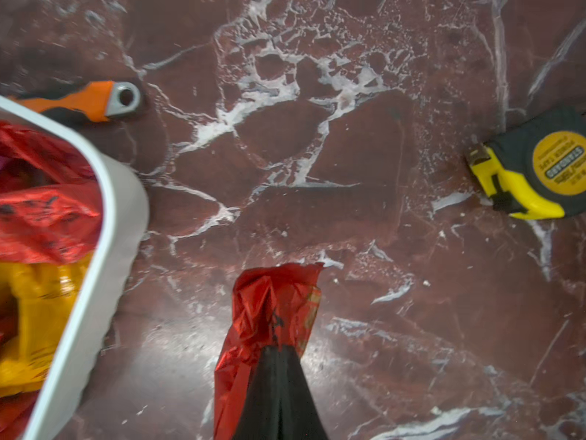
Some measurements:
Can you see the crumpled red tea bag? Return a boolean.
Answer:
True
Find the orange handle and give the pixel.
Answer:
(82, 101)
What's the depth of the surface at (504, 118) in this frame? Tell me briefly.
Answer:
8.4in, roughly.
Tell me the distance from the viewpoint to the yellow tape measure. Tell me briefly.
Answer:
Close to 7.1in.
